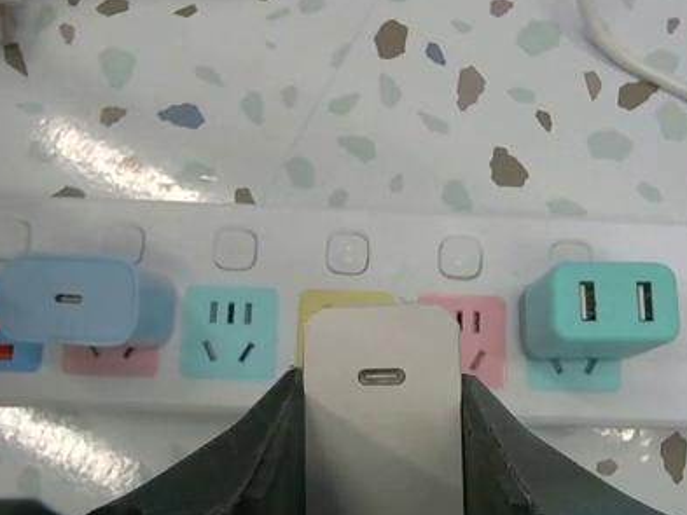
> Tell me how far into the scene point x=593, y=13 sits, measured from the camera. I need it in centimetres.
30.4 centimetres
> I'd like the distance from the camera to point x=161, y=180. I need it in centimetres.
29.8 centimetres
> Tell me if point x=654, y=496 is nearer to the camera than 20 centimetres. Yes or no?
No
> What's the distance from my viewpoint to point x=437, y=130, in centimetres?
29.9 centimetres
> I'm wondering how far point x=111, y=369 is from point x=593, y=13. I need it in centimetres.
25.0 centimetres
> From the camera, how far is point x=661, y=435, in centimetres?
26.5 centimetres
